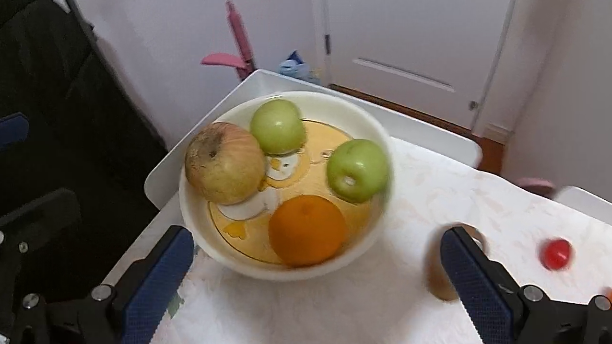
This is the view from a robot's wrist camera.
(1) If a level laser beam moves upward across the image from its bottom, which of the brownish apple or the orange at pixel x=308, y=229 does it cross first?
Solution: the orange
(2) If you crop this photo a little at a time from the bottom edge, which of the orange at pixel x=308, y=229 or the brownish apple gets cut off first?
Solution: the orange
